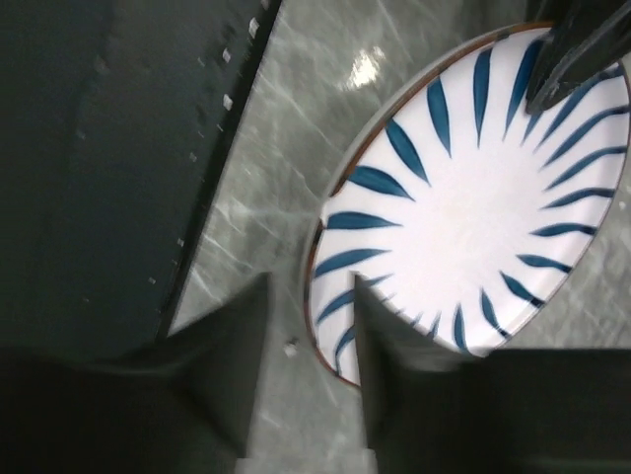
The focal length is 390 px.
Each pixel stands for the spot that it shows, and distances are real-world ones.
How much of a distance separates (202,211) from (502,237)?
176mm

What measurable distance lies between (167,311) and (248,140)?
10.8 centimetres

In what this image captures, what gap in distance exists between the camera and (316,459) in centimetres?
27.0

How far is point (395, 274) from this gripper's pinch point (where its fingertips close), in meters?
0.078

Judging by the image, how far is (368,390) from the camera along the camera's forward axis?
9.3cm

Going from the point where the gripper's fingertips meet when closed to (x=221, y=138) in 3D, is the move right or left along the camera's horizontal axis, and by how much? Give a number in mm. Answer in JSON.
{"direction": "left", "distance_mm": 48}

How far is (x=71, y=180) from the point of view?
19.2 cm

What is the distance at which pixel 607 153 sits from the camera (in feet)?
0.704

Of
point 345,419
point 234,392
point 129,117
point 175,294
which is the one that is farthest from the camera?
point 345,419

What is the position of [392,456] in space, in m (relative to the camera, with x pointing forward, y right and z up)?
(0.071, 0.013, -0.041)

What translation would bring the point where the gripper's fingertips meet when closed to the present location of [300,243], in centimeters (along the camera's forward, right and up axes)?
(7.9, -0.8, 1.3)

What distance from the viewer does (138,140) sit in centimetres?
19.5

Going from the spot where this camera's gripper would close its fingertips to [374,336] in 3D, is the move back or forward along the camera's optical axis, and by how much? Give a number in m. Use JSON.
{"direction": "back", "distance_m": 0.062}

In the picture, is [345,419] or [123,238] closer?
[123,238]

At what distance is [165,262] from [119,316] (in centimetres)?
4.1

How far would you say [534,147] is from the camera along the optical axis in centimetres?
20.4

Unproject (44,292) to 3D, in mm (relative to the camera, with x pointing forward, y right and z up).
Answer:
(204, -148, -31)

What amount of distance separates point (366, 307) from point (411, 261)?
11.2 centimetres

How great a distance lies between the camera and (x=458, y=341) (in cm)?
24.8

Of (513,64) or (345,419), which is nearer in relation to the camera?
(513,64)

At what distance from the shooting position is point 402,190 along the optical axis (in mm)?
178

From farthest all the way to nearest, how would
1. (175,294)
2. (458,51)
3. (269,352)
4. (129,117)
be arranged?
1. (269,352)
2. (175,294)
3. (129,117)
4. (458,51)

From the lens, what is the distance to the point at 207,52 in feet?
0.627

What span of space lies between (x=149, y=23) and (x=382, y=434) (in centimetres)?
20.0

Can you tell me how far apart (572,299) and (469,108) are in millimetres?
188

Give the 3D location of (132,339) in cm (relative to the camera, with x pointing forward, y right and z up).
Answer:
(22.1, -10.9, -6.0)
